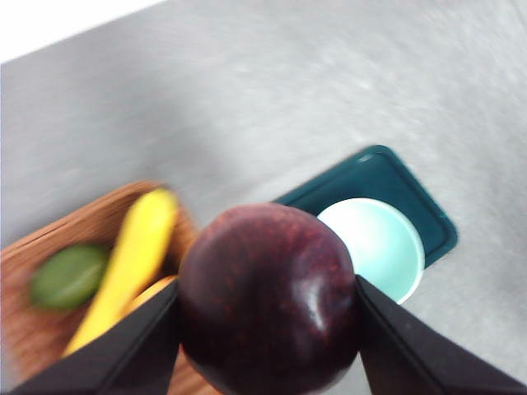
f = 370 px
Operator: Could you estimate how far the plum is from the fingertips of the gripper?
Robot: 3.4 cm.
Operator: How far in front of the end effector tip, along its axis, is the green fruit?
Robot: 20.9 cm.
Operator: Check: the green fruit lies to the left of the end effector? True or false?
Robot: True.
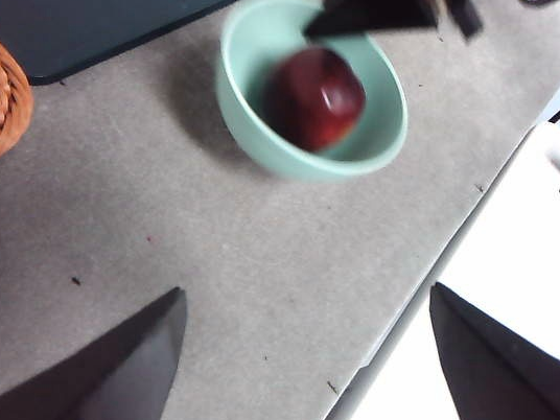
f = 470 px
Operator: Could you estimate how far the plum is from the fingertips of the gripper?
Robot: 18.2 cm.
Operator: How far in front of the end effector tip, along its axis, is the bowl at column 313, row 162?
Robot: 15.3 cm.
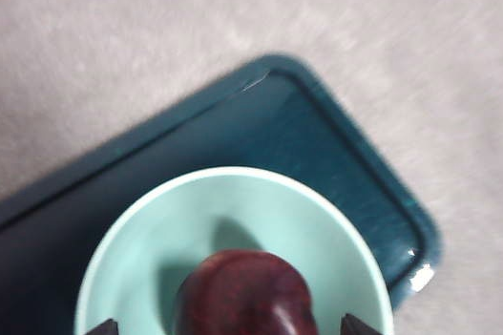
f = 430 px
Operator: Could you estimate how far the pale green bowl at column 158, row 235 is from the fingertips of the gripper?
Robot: 9.0 cm.
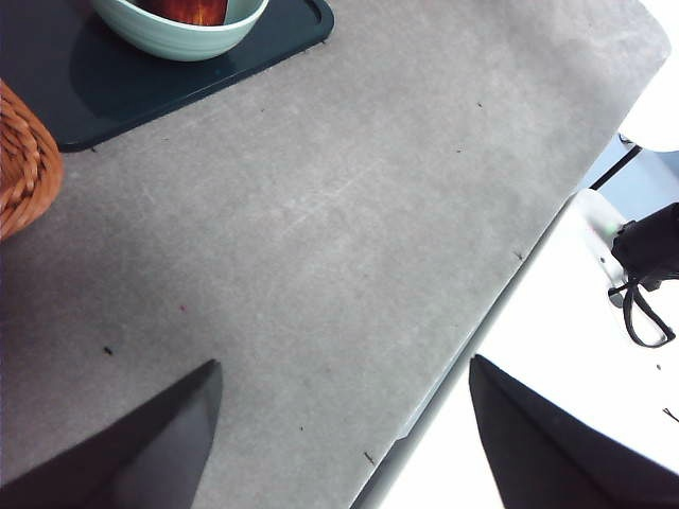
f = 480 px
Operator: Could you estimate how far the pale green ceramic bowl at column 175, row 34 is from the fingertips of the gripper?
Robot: 25.0 cm.
